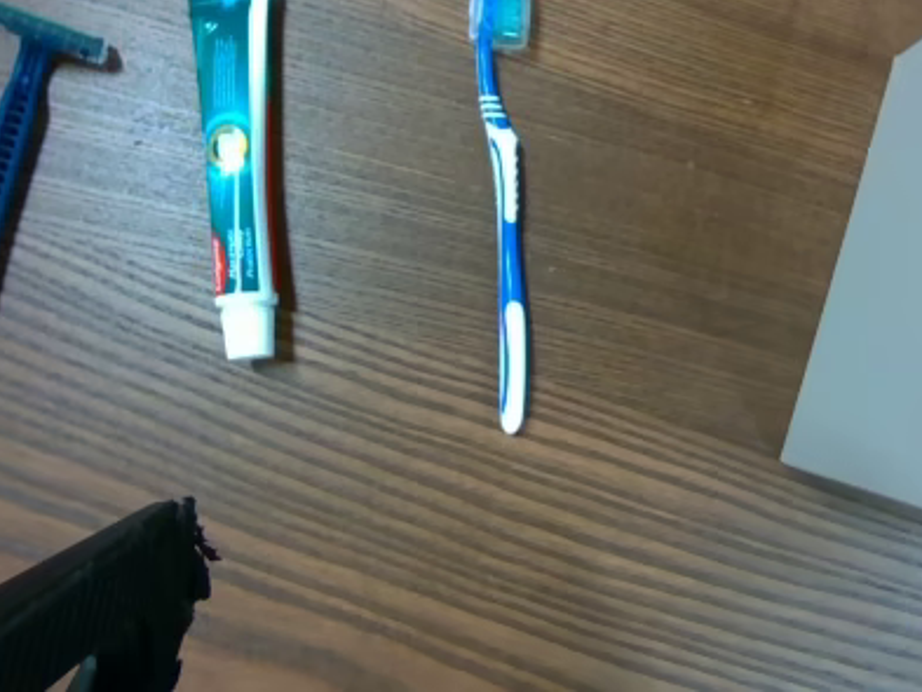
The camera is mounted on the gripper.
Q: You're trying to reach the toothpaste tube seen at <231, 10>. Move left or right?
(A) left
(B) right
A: (A) left
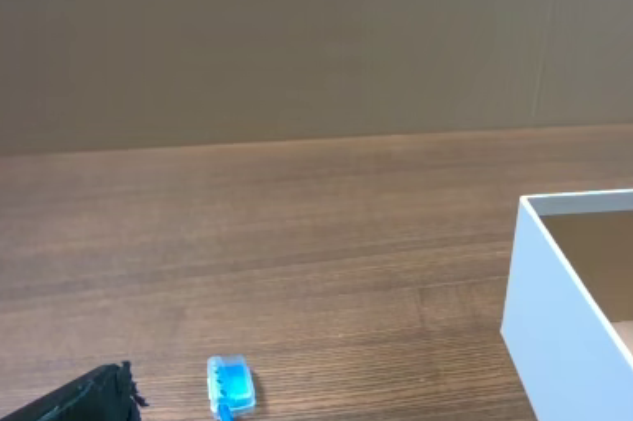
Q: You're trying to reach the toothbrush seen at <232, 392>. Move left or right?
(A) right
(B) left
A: (B) left
